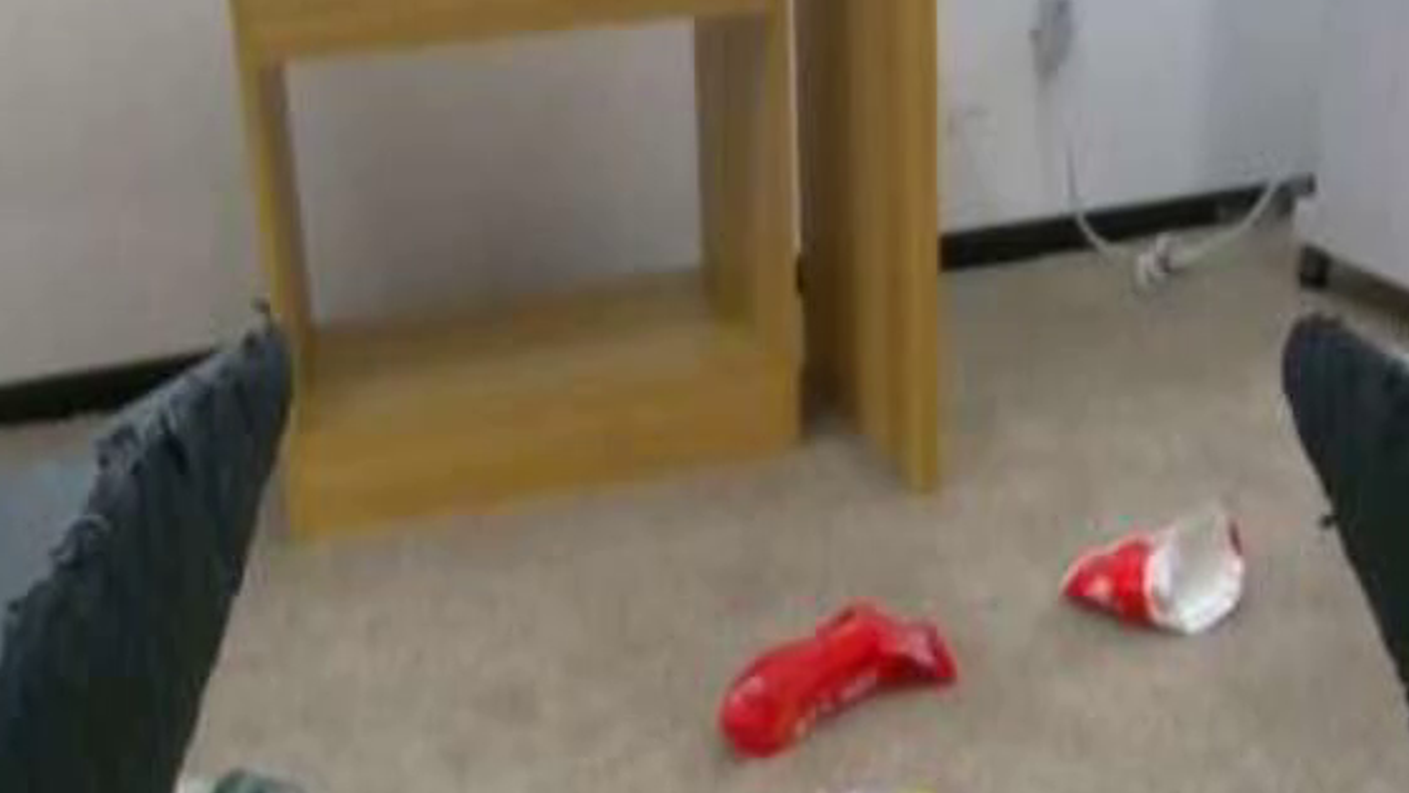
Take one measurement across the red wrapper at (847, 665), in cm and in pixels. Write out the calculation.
True size ≈ 19.8 cm
Edge pixels: (721, 716), (935, 631)
Apparent size = √((935 − 721)² + (716 − 631)²) = 230 px
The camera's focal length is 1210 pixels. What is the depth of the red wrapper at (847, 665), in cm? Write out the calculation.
Depth = focal length × true size / apparent size = 1210 × 19.8 / 230 = 104.2 cm
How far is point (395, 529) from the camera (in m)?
1.335
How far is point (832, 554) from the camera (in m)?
1.217
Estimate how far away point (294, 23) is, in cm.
122.6
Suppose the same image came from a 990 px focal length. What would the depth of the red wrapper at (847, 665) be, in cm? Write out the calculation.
Depth = focal length × true size / apparent size = 990 × 19.8 / 230 = 85.2 cm
